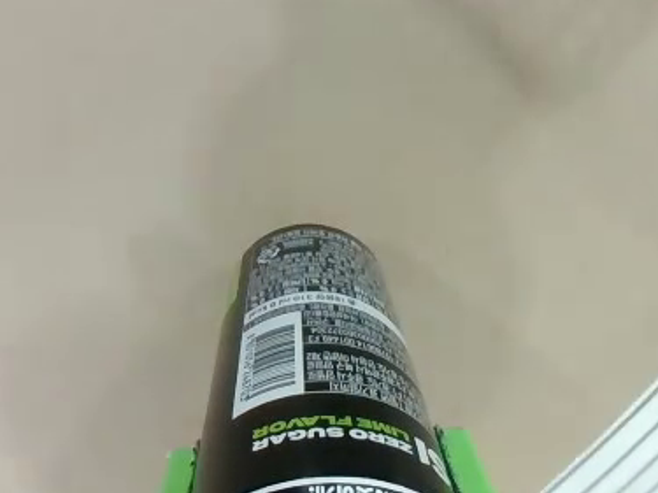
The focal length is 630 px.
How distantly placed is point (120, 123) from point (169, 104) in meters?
0.020

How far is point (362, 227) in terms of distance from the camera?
250 millimetres

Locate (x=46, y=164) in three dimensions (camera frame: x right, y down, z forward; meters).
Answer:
(-0.110, -0.034, 0.231)

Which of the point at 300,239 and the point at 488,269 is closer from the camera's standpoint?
the point at 300,239

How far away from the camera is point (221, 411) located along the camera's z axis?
13.5cm

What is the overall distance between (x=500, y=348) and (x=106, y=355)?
0.172 metres

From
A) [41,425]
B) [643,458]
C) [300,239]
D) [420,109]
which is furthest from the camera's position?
[643,458]

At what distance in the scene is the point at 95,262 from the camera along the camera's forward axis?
0.803 feet

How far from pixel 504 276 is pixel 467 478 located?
0.495ft

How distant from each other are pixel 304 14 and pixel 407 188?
0.078 metres

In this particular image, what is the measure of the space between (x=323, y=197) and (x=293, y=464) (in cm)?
14.9

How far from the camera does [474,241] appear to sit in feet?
0.838

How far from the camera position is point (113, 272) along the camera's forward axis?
0.247 meters

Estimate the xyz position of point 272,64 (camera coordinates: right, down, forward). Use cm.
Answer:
(-2.0, -6.8, 22.8)

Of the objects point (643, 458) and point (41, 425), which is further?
point (643, 458)

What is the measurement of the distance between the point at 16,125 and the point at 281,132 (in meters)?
0.105

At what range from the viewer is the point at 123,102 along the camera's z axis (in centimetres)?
22.7

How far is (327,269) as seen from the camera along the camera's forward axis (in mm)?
188

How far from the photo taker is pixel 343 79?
9.15 inches

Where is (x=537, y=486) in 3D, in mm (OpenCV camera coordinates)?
(108, 122, 298)

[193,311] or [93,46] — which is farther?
[193,311]

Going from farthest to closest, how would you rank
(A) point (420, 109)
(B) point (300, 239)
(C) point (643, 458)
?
(C) point (643, 458), (A) point (420, 109), (B) point (300, 239)

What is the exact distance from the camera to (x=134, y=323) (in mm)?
254
